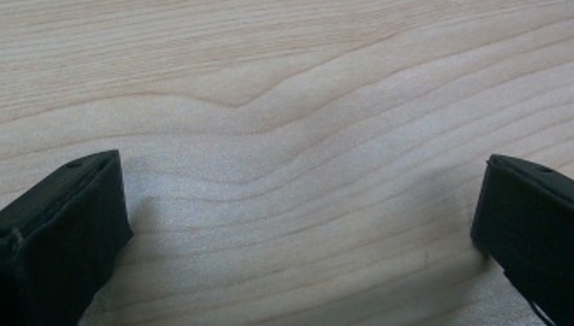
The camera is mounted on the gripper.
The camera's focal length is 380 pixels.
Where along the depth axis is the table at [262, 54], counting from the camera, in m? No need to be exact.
About 0.13 metres from the camera.
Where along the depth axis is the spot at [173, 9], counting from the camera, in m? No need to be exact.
About 0.14 metres from the camera.
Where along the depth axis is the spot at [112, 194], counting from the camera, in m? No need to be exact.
About 0.08 metres from the camera.
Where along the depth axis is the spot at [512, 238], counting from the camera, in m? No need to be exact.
About 0.09 metres from the camera.
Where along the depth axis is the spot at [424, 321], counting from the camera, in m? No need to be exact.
About 0.11 metres from the camera.
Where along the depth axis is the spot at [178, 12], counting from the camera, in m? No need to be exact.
About 0.14 metres from the camera.
